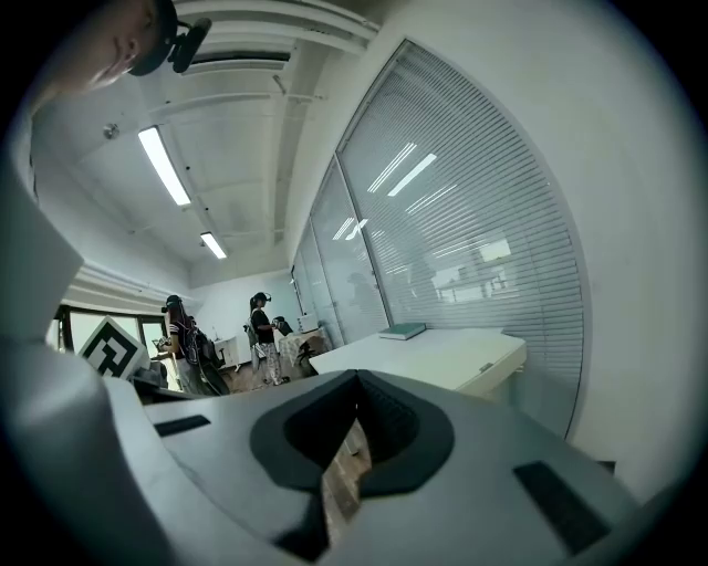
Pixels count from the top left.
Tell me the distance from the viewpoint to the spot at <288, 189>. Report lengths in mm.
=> 2967
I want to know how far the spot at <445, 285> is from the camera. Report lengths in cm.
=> 74.3
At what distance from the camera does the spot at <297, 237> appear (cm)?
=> 308.3
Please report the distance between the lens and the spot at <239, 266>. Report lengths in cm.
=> 412.4
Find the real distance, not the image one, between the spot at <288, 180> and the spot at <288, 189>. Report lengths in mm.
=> 242
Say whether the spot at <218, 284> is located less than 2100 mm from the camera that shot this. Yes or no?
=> No
